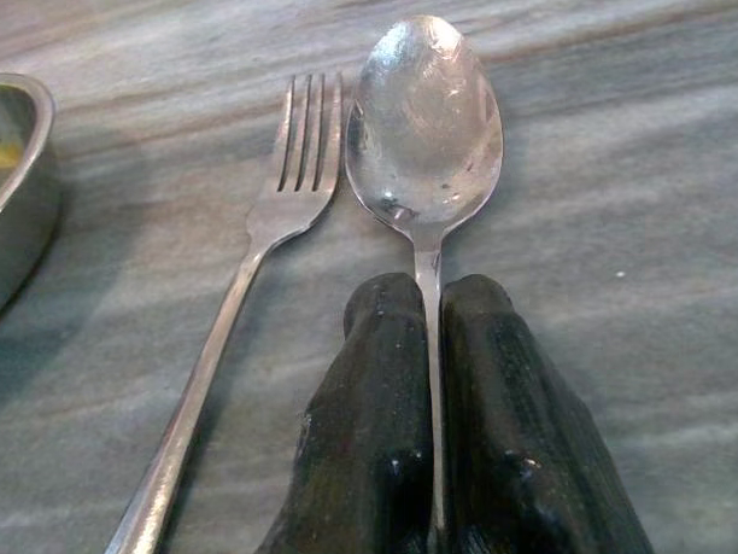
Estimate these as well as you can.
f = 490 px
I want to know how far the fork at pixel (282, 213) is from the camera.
4.9in
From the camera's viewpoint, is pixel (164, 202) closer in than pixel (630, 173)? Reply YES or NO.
NO
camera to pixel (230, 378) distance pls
3.9in
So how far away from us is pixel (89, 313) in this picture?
4.8in
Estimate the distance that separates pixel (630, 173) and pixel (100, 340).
5.1in
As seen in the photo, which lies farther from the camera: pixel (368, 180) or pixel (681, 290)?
pixel (368, 180)
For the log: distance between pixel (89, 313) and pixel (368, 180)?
3.0in
